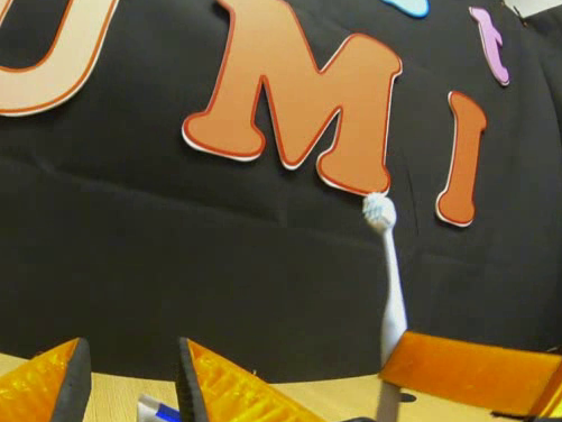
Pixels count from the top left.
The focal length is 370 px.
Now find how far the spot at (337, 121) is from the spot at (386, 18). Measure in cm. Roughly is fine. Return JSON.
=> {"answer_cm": 32}
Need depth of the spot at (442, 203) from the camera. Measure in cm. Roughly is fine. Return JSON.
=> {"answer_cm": 75}
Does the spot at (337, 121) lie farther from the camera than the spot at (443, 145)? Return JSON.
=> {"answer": false}
